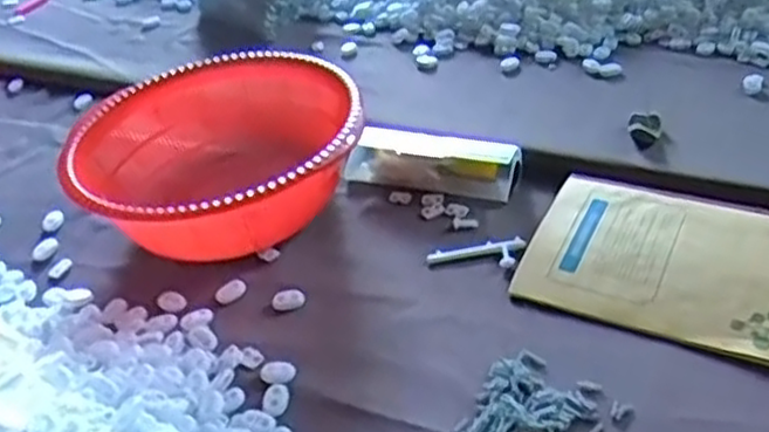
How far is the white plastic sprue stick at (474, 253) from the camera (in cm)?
61.2
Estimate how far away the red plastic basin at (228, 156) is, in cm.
67.6
